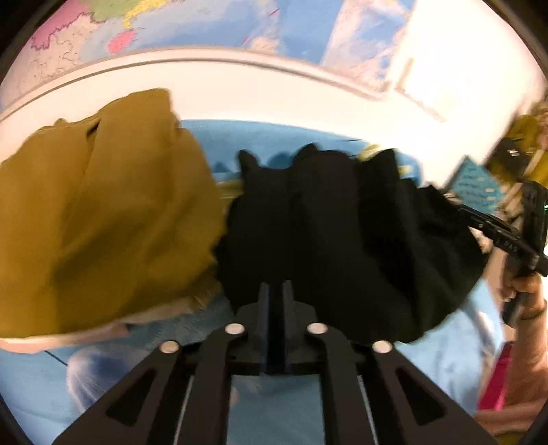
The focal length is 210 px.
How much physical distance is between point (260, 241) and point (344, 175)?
0.444 ft

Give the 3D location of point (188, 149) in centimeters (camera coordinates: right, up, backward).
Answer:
(-6.8, 6.8, -14.7)

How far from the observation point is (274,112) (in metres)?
0.29

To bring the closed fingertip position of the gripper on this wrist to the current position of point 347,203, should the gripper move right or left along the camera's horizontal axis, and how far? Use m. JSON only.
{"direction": "right", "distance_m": 0.071}

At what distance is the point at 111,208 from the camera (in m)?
0.09

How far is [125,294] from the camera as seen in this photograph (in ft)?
0.29

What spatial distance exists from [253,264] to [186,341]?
7.9 centimetres

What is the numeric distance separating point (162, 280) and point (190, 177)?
7.4 cm

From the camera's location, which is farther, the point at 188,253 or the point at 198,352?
the point at 188,253

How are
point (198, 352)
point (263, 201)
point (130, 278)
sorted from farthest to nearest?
point (263, 201)
point (130, 278)
point (198, 352)

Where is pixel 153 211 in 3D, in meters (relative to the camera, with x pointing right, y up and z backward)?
(-0.072, 0.014, -0.109)

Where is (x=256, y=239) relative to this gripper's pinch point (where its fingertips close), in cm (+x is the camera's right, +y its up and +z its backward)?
(-1.3, 3.2, -2.5)

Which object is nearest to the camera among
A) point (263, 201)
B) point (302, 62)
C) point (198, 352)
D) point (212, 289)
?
point (198, 352)

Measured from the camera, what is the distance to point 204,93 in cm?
22.9

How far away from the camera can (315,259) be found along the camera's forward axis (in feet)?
0.50

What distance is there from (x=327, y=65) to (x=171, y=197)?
0.30m

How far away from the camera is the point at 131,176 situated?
106mm

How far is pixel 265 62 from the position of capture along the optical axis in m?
0.21

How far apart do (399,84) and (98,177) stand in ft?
1.55

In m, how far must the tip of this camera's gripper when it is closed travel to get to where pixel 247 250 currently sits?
0.04

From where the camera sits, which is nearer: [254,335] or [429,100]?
[254,335]

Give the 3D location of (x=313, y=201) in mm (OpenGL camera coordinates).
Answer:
(35, 31, -187)

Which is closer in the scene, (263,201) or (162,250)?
(162,250)

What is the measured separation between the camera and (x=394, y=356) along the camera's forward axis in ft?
0.18

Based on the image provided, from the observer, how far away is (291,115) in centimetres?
30.3

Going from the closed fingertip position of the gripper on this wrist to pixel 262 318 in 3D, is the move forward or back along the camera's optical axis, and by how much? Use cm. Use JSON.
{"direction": "back", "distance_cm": 5.0}

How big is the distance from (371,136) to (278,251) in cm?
37.8
